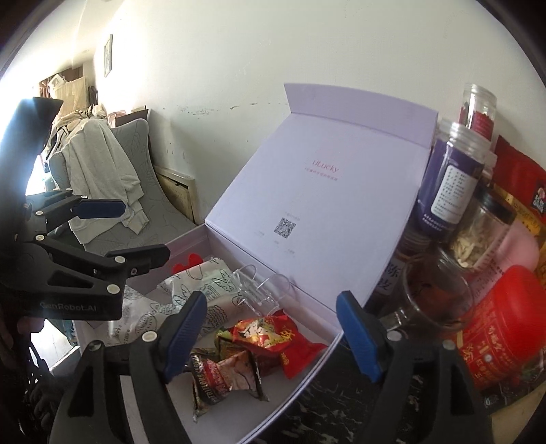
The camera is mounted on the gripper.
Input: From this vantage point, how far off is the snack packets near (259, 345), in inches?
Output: 6.1 inches
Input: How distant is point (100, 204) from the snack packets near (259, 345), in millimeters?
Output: 194 millimeters
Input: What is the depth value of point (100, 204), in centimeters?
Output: 14.9 centimeters
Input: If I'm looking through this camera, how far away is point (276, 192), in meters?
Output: 0.247 meters
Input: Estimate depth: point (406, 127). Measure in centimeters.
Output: 19.0 centimeters
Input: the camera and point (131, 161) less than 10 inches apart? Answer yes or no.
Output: No
